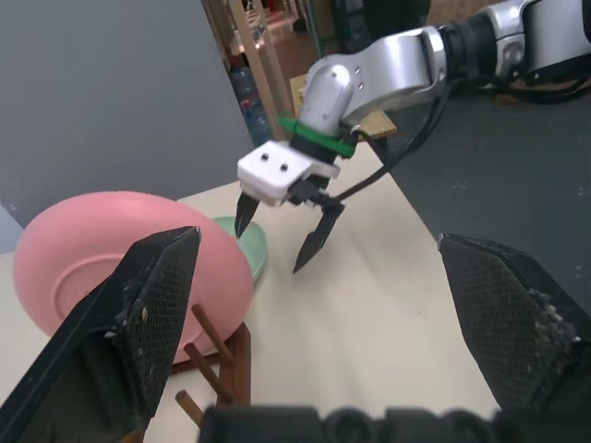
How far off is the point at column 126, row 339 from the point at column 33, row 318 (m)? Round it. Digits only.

0.27

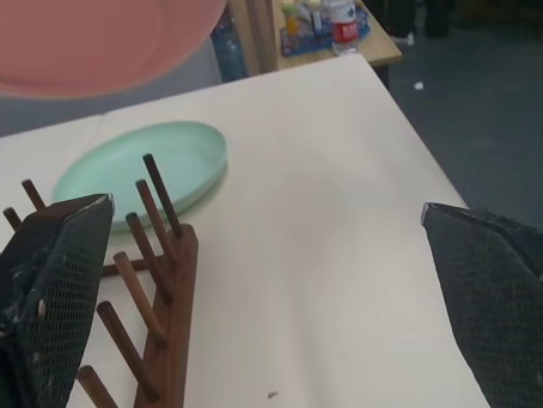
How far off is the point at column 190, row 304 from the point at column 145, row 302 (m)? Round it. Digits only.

0.08

